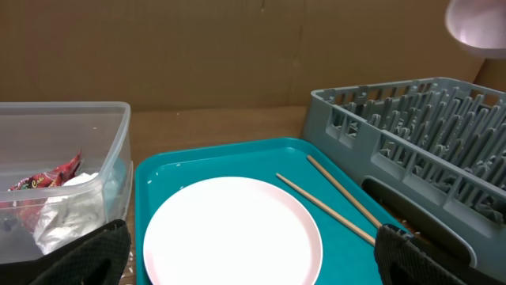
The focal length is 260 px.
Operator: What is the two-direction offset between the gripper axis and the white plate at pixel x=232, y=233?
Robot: left by 2.4 cm, down by 15.3 cm
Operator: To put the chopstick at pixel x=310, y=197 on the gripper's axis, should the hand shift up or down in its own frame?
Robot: down
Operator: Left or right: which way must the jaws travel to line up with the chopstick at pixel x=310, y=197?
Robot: right
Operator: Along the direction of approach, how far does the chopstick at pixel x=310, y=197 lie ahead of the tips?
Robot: roughly 22.0 cm
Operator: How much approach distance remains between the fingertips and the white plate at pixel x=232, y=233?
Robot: roughly 15.2 cm
